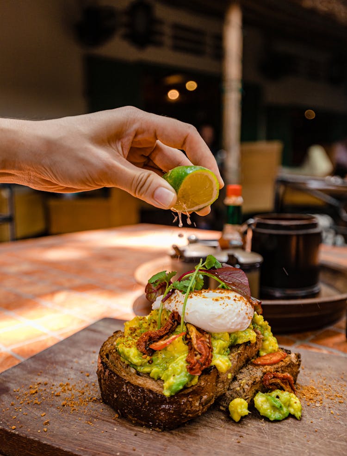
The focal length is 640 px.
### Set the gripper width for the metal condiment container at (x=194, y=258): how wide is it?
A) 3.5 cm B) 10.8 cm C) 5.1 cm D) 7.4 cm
C)

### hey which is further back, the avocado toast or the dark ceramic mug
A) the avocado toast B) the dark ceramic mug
B)

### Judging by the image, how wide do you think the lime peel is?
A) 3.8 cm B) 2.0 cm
A)

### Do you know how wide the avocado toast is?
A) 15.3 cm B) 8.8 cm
B)

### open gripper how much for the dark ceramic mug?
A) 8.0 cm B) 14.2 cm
A)

